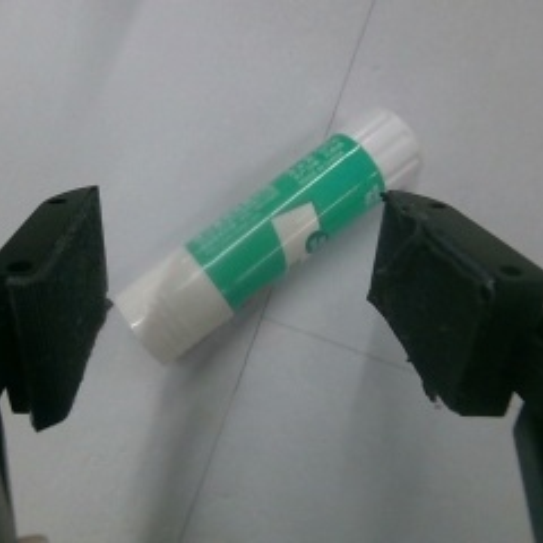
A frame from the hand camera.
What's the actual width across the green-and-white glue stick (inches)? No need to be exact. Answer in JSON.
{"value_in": 1}
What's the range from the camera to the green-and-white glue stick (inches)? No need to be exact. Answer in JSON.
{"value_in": 5}
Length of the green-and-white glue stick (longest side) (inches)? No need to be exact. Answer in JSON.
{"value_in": 4}
